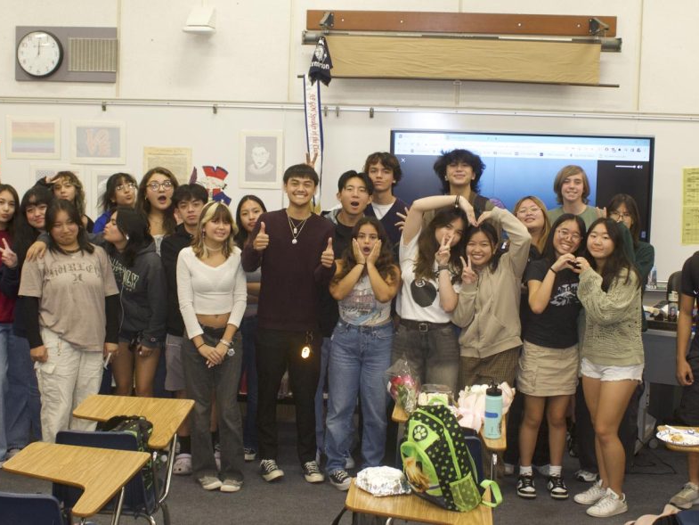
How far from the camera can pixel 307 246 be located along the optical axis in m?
3.97

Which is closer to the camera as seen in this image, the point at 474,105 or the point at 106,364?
the point at 106,364

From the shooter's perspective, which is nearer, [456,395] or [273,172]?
[456,395]

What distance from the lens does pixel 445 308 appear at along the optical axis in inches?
150

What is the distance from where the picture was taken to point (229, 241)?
4.02 metres

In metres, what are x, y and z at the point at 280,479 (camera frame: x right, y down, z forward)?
(-0.37, 1.15, 4.12)

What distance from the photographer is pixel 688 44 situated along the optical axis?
5.71m

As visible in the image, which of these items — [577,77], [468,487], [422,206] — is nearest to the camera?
[468,487]

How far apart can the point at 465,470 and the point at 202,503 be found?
184 centimetres

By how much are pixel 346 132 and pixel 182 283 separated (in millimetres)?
2332

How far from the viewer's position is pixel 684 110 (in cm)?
572

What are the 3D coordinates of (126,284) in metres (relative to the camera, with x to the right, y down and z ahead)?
(-1.19, 0.12, 4.14)

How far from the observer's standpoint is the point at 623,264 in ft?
12.1

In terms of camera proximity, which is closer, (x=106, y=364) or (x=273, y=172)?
(x=106, y=364)

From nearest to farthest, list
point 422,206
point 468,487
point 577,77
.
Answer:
1. point 468,487
2. point 422,206
3. point 577,77

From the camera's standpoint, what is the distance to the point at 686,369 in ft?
12.9

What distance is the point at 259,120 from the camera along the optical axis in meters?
5.82

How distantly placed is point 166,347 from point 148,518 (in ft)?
4.55

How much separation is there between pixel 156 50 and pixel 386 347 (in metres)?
3.25

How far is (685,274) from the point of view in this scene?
13.2 ft

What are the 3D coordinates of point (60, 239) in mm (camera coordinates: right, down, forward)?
(-1445, -116, 3881)

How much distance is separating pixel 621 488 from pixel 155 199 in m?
2.93

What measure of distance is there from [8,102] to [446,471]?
4934 mm
